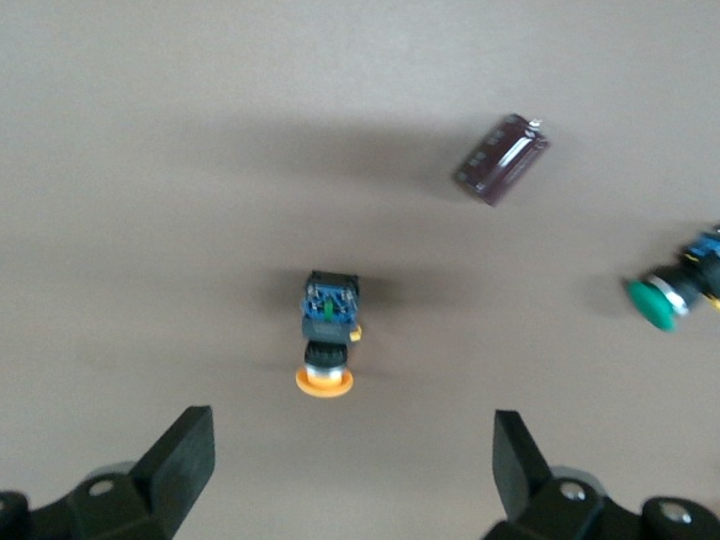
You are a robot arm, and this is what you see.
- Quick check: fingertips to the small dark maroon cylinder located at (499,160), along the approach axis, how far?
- 12.8 cm
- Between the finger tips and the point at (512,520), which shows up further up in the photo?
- the finger tips
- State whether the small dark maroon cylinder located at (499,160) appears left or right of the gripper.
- right
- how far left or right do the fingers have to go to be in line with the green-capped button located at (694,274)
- right 20.8 cm
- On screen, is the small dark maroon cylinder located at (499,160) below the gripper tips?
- no
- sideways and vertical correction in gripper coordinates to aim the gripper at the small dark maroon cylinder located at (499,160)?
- right 7.7 cm, up 9.6 cm
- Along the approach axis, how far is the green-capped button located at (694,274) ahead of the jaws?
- 14.2 cm
